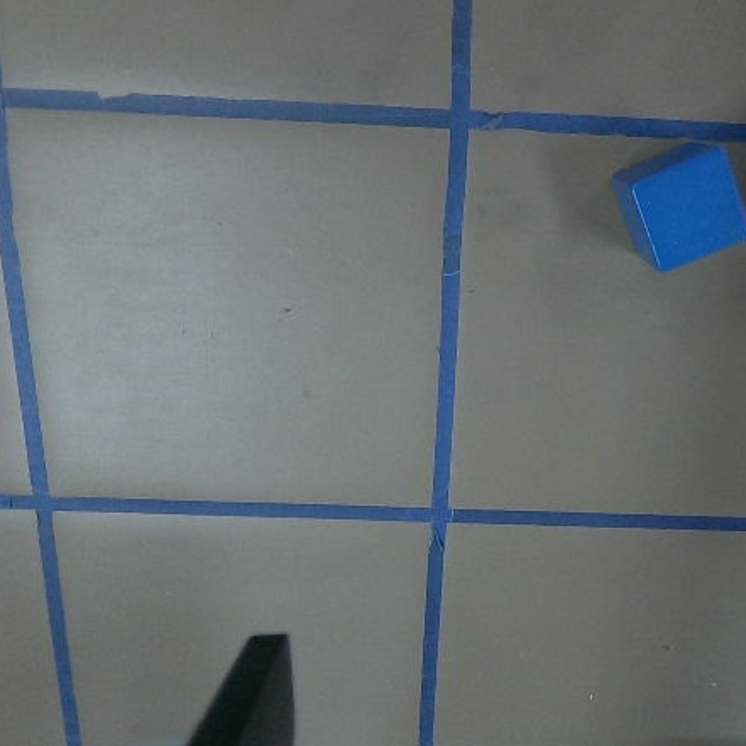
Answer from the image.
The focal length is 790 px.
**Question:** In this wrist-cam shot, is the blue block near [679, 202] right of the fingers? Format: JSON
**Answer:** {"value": true}

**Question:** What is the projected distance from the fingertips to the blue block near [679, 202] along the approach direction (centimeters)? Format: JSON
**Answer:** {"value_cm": 24.1}

